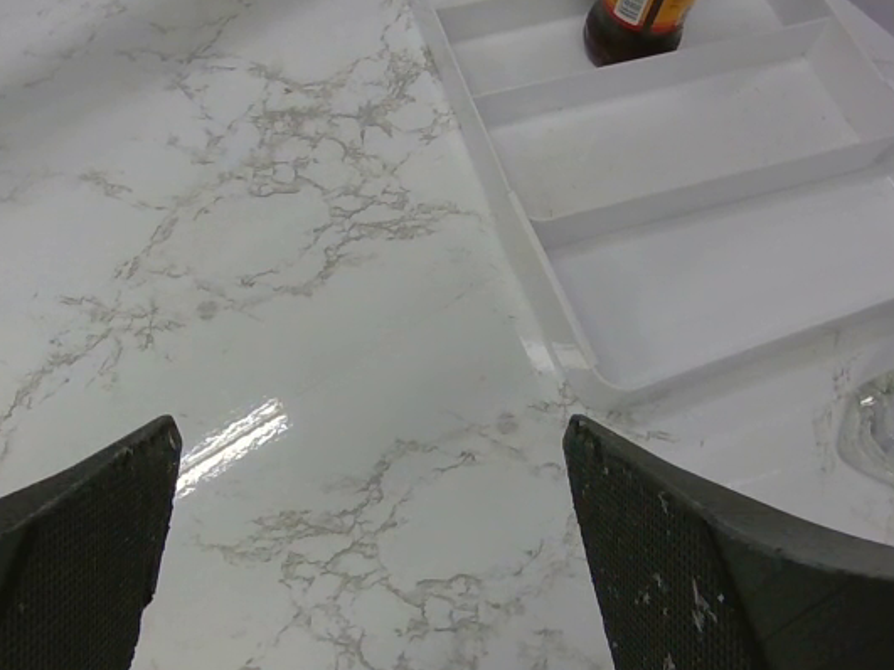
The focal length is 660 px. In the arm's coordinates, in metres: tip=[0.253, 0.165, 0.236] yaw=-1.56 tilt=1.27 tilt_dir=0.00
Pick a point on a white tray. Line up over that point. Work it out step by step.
White tray: at (704, 202)
Going straight down, the gripper lands at: (372, 546)
Error right in the picture ≈ 0.214 m
Error up in the picture ≈ 0.206 m
Picture right, in the arm's axes = (cos(yaw), sin(yaw)) = (cos(-1.56), sin(-1.56)) = (0.011, -1.000)
Picture up, in the arm's axes = (-sin(yaw), cos(yaw)) = (1.000, 0.011)
Move = error right × picture right + error up × picture up = 0.214 × (0.011, -1.000) + 0.206 × (1.000, 0.011) = (0.208, -0.212) m
New position = tip + move = (0.253, 0.165) + (0.208, -0.212) = (0.461, -0.047) m
Distance to move = √(0.208² + (-0.212)²) = 0.297 m
Lined up already (within 0.02 m)? 0.297 ≥ 0.02, so no
